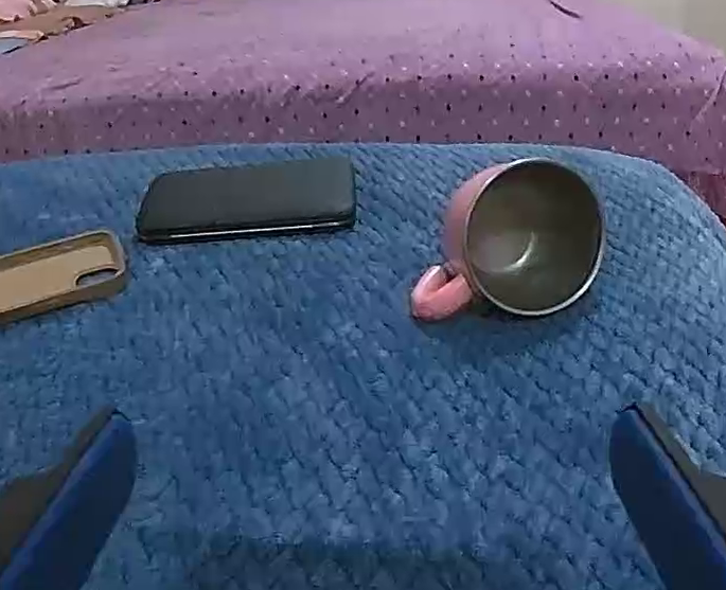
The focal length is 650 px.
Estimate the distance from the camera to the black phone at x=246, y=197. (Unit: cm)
44
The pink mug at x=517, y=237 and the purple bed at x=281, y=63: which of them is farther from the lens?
purple bed
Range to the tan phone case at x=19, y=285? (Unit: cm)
38
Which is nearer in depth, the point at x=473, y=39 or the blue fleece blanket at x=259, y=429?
blue fleece blanket at x=259, y=429
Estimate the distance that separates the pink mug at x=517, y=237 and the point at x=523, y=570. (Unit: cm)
19
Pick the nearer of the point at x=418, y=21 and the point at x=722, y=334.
point at x=722, y=334
